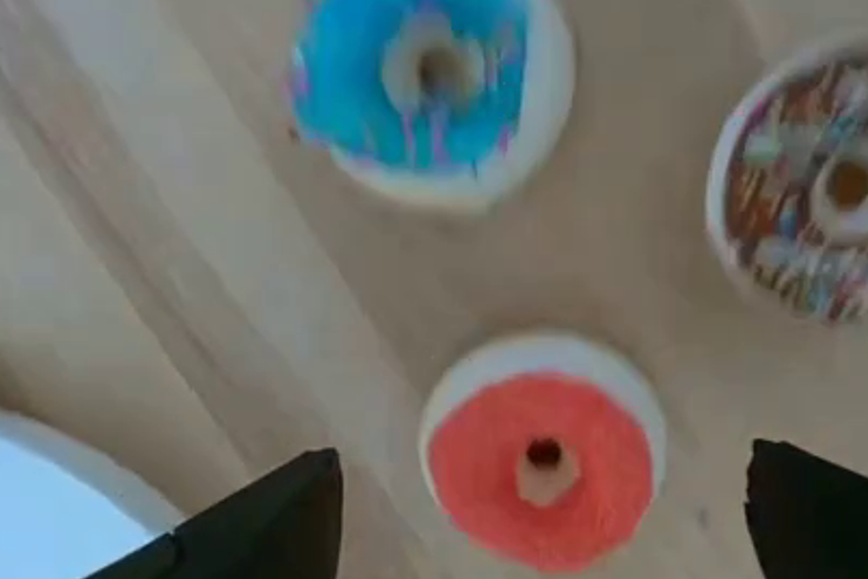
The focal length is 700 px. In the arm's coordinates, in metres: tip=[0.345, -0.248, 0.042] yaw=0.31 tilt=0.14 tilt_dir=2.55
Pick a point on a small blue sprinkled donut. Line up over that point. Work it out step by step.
Small blue sprinkled donut: pixel (432, 55)
Going straight down, the gripper lands at: (538, 415)
Gap right in the picture ≈ -0.019 m
Gap up in the picture ≈ 0.064 m
Picture right, in the arm's axes = (cos(yaw), sin(yaw)) = (cos(0.31), sin(0.31)) = (0.952, 0.305)
Picture up, in the arm's axes = (-sin(yaw), cos(yaw)) = (-0.305, 0.952)
Move = gap right · picture right + gap up · picture up = -0.019 · (0.952, 0.305) + 0.064 · (-0.305, 0.952) = (-0.038, 0.055) m
Target = tip + move = (0.345, -0.248) + (-0.038, 0.055) = (0.307, -0.193) m
Distance to move = √((-0.038)² + 0.055²) = 0.067 m
Lined up before the move (within 0.02 m)? 0.067 ≥ 0.02, so no
